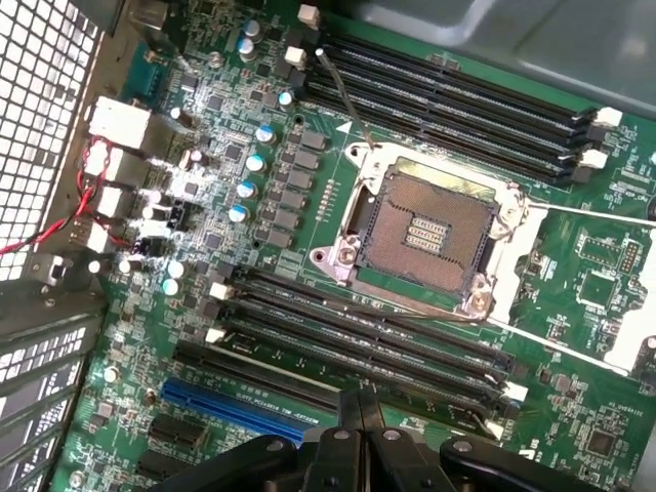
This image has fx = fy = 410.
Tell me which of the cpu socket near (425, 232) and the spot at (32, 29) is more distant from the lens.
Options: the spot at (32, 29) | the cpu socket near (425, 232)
the cpu socket near (425, 232)
